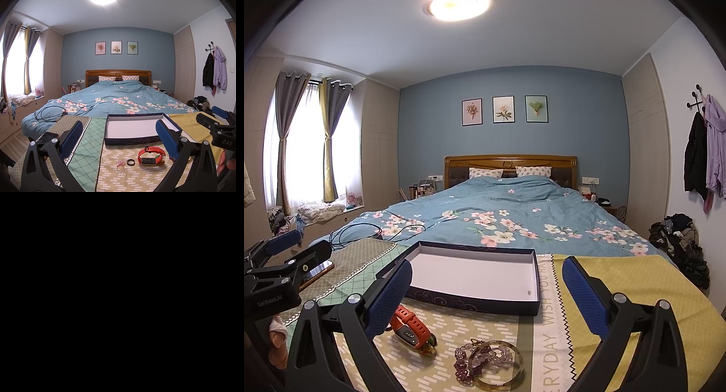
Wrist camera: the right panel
* **estimated depth of pixel (384, 143):** 8.0 ft
* **Distance (pixel (353, 290), pixel (573, 143)):** 8.3 ft
* **camera depth of pixel (439, 210):** 3.8 ft
* **distance pixel (413, 191) to pixel (461, 151):** 2.9 ft
